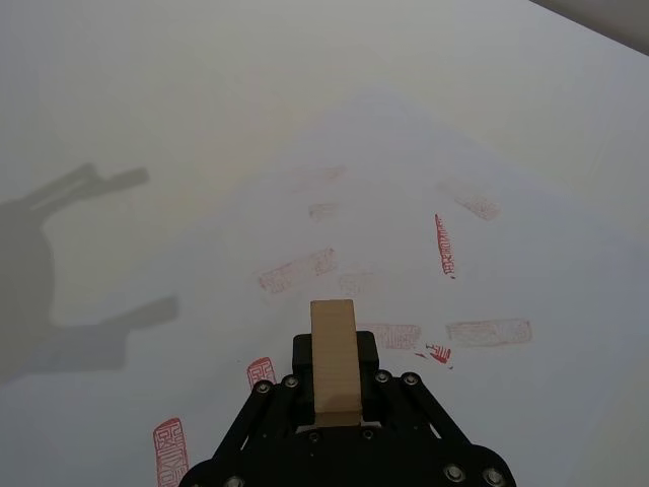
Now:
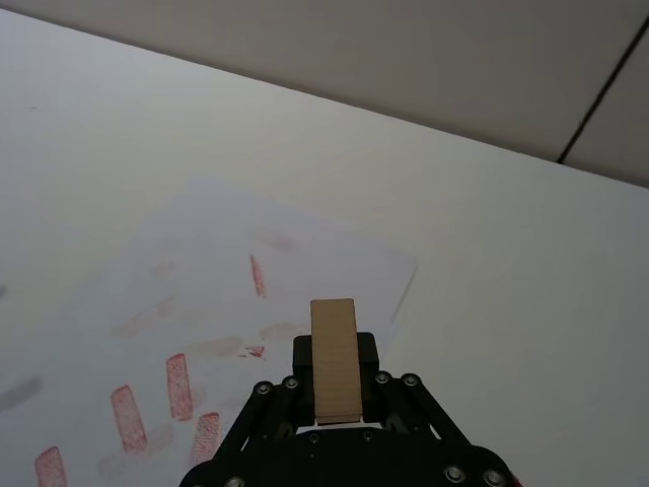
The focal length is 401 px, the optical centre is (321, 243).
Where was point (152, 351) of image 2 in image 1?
[302, 320]
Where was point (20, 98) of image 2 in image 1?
out of view
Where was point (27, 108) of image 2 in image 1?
out of view
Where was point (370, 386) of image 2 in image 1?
on the gripper
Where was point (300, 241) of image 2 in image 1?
[505, 211]
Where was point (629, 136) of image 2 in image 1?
out of view
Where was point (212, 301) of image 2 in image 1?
[382, 269]
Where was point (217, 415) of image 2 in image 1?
hidden
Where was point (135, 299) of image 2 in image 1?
[282, 244]
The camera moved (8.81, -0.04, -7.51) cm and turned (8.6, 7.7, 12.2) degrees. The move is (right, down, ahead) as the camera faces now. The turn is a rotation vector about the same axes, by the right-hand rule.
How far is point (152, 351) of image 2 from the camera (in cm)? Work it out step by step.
In image 1: (302, 320)
Lens distortion: small
With the camera's turn undone = (302, 320) rotated by (-8.6, -7.7, -12.2) degrees = (270, 394)
Parallax in x = 270 − 152 = 118 px
Pixels from centre = 270 − 321 = -51 px
Depth = (focal length × move right − pixels from centre × move ahead) / parallax = (401 × 8.81 − (-51) × (-7.51)) / 118 = (3532.81 − 383.01) / 118 = 3149.8 / 118 = 26.7 cm
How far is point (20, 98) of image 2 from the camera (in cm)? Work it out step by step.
In image 1: out of view, so can't triangulate
Depth ≈ 41.8 cm
